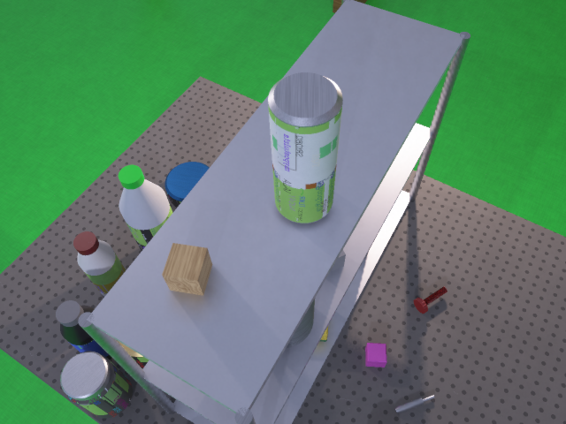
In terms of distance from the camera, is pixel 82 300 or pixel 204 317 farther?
pixel 82 300

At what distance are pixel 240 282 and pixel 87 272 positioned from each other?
0.370m

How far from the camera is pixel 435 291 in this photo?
762 millimetres

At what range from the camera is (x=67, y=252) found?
830 mm

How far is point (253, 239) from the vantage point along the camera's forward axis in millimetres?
450

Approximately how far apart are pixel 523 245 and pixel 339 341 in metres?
0.340

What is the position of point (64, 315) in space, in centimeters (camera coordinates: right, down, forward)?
(-27.0, 12.8, 63.0)

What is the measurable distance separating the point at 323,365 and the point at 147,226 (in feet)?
1.024

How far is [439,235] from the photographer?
0.829 m

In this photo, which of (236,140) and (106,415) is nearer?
(236,140)

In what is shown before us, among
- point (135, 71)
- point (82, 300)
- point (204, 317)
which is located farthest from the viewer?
point (135, 71)

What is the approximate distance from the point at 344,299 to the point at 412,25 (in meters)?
0.391

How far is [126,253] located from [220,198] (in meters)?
0.409

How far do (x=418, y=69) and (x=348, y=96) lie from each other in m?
0.090

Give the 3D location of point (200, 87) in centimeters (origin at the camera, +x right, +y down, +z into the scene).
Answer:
(-16.7, -25.1, 103.0)

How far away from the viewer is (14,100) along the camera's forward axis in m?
2.005

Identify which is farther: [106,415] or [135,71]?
[135,71]

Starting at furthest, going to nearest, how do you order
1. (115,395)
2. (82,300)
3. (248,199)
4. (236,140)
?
1. (82,300)
2. (115,395)
3. (236,140)
4. (248,199)

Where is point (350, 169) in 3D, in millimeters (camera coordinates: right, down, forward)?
(65, -41, 490)

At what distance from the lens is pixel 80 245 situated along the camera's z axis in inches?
26.77

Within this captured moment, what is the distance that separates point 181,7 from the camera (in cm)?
230.0

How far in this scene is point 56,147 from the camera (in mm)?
1867

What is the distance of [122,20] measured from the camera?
7.413 feet
